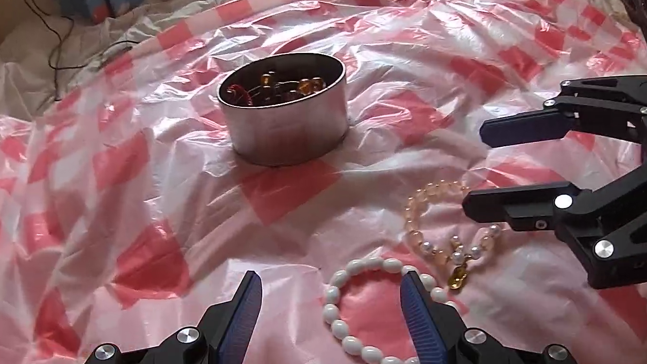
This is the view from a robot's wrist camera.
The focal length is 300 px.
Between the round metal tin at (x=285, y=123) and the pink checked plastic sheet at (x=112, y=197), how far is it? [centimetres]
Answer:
approx 14.5 cm
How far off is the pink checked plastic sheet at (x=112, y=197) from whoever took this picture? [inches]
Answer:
I'd say 7.4 in.
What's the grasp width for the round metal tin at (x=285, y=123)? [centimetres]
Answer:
About 8.7 cm.
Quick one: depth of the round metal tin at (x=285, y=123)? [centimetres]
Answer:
Maybe 18.7 cm.
